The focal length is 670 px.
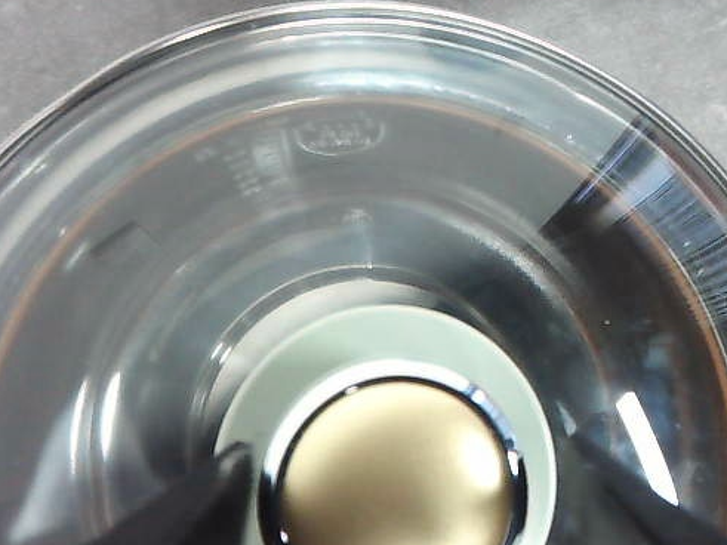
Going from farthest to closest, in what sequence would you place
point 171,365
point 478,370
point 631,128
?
1. point 171,365
2. point 631,128
3. point 478,370

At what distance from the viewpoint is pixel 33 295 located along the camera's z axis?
0.185m

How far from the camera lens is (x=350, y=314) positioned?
5.36 inches

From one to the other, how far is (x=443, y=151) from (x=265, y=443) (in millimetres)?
105

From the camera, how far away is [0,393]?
0.183 meters

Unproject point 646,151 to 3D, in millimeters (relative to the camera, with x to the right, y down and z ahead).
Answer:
(78, -33, 182)

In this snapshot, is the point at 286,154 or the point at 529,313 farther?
the point at 529,313

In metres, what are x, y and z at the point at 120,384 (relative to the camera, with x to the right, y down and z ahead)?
(-0.071, 0.033, 0.205)

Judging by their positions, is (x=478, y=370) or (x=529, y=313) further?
(x=529, y=313)

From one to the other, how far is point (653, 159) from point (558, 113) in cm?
2.9

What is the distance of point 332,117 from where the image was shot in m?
0.194

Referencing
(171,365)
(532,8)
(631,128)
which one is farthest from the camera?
(532,8)

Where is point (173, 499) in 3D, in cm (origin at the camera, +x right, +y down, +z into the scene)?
(-2.8, 3.4, 10.1)

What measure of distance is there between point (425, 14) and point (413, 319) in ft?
0.305

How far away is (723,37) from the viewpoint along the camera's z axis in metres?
0.337

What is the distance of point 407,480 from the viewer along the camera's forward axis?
112 mm

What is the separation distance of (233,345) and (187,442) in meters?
0.035

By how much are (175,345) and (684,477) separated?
159 mm

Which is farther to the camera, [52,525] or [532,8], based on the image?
[532,8]

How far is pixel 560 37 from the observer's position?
33.8cm

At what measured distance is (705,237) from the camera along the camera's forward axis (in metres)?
0.182

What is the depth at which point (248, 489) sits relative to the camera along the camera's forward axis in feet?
0.389

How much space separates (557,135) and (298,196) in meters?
0.078
